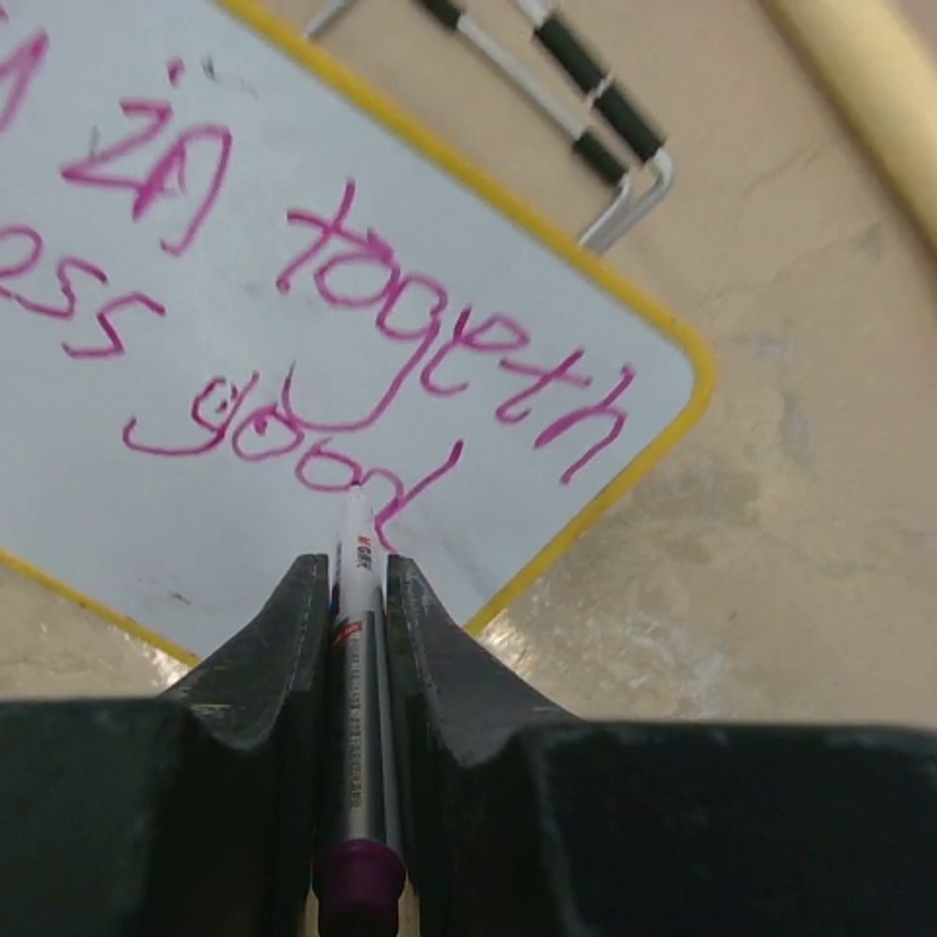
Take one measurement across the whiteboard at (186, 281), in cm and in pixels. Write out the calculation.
Actual size: about 19.7 cm
Opposite edges: (26, 568), (317, 49)
Size in pixels = sqrt((317 - 26)^2 + (568 - 49)^2) = 595 px
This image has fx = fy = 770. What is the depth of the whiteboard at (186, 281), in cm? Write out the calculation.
Depth = focal length * actual size / size in pixels = 770 * 19.7 / 595 = 25.5 cm
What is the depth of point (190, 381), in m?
0.250
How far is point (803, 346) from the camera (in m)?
0.341
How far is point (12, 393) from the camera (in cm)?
25.9
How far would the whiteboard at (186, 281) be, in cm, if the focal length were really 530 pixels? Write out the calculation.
Depth = focal length * actual size / size in pixels = 530 * 19.7 / 595 = 17.5 cm
